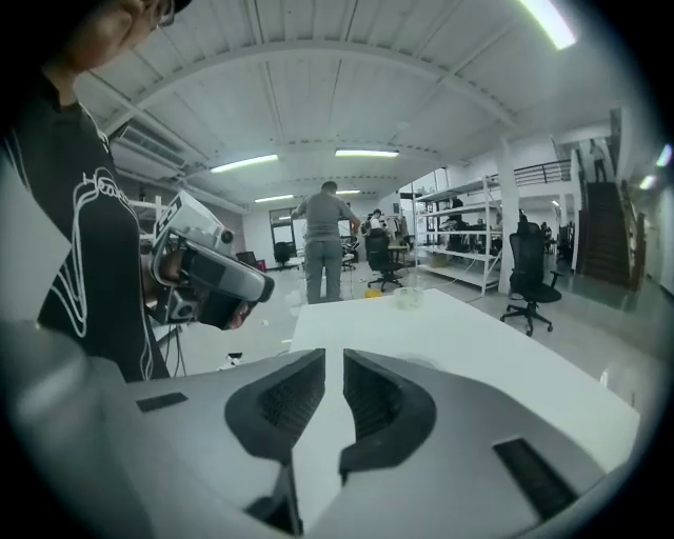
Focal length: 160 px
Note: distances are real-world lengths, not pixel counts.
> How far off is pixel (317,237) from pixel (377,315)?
Straight line: 1.055 meters.
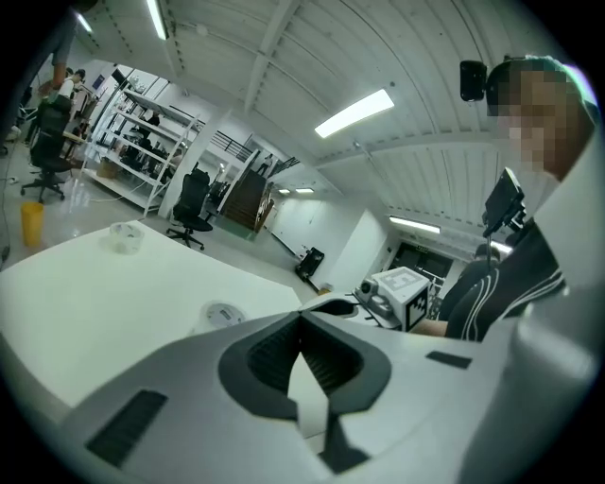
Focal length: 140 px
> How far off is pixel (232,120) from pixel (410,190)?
Straight line: 5.132 meters.
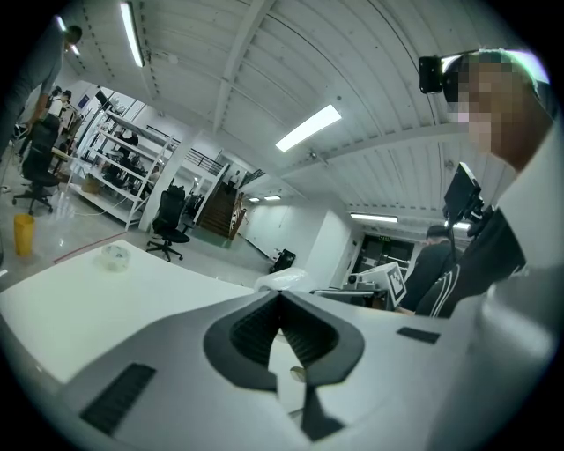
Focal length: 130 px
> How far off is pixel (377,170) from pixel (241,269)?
Straight line: 2.317 meters.
